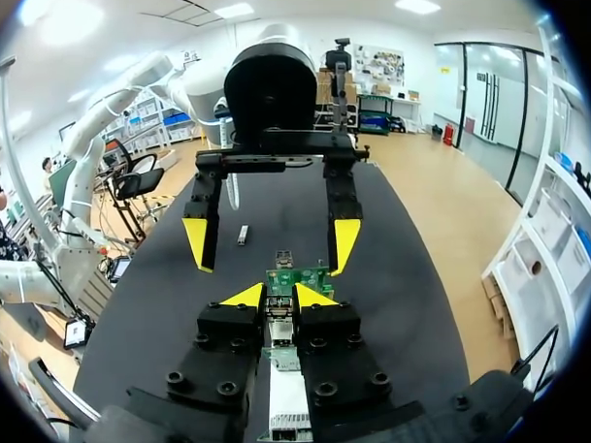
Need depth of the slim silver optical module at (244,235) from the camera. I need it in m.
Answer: Around 0.4 meters.
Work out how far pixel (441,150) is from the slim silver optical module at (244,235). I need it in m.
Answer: Around 3.8 meters.
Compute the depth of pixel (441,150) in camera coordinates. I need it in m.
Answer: Around 2.8 meters.
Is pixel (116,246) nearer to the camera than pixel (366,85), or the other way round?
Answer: Pixel (116,246).
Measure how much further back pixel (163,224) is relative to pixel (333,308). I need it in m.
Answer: Around 0.4 meters.
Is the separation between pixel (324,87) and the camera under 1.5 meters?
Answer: Nope.
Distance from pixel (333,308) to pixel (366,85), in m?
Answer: Around 4.2 meters.
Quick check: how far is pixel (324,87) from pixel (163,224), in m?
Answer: Around 3.1 meters.
